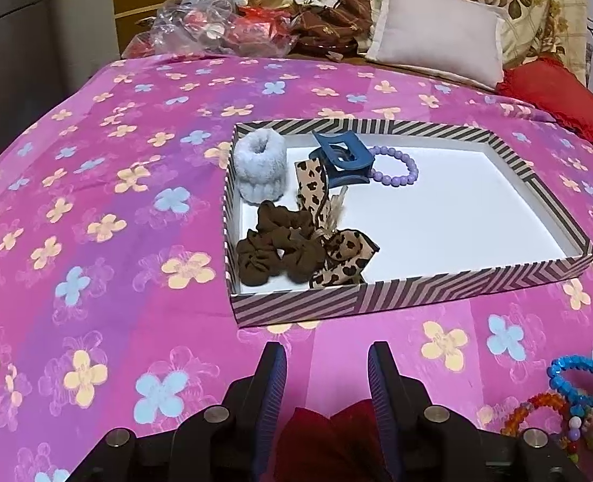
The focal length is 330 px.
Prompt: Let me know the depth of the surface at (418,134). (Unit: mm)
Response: Close to 373 millimetres.

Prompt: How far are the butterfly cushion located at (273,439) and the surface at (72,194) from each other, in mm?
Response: The camera can't see the butterfly cushion from here.

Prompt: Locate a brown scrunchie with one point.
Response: (269,252)

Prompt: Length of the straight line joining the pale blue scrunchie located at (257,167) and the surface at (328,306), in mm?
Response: Around 130 millimetres, point to point.

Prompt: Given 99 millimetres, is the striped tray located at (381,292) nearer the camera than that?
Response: No

